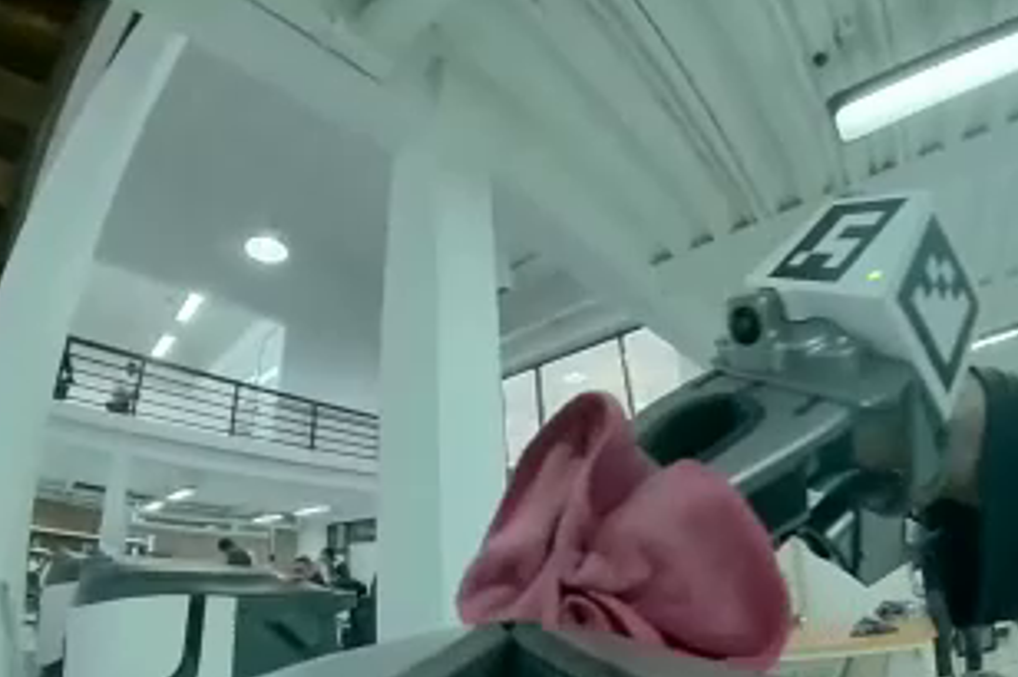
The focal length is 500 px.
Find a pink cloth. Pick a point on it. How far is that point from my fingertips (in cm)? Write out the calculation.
Where the fingertips would meet: pixel (534, 607), depth ≈ 11.0 cm
Pink cloth: pixel (609, 543), depth ≈ 15.5 cm
Ahead = object depth - fingertip depth = 15.5 - 11.0 = 4.5 cm
Right of the fingertips ≈ 2.7 cm
Down from the fingertips ≈ 0.0 cm
Distance = √(ahead² + right² + down²) = √(4.5² + 2.7² + 0.0²) = 5.2 cm
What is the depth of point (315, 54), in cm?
124.2
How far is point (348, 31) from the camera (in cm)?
123.7
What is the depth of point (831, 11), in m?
1.300
